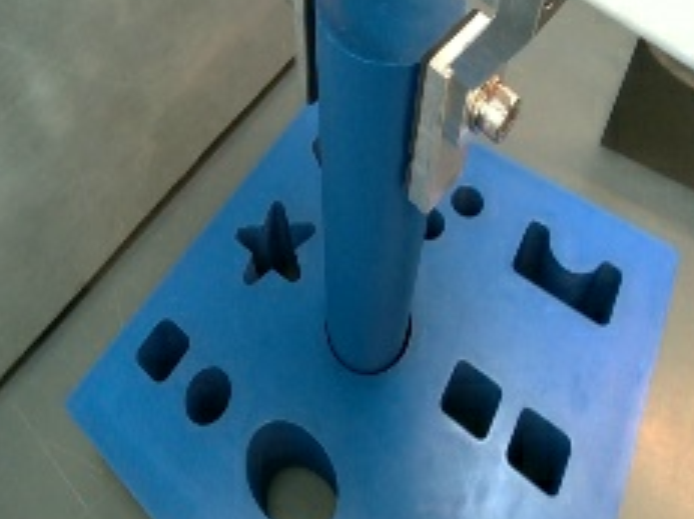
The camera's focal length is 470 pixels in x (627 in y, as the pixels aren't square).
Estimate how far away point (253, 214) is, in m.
0.28
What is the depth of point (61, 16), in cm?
32.3
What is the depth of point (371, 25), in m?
0.12
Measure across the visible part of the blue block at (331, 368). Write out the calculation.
Actual size ≈ 24.3 cm
Edge pixels: (132, 321), (632, 440)
Size in the image = √((632 - 132)² + (440 - 321)²) = 514 px
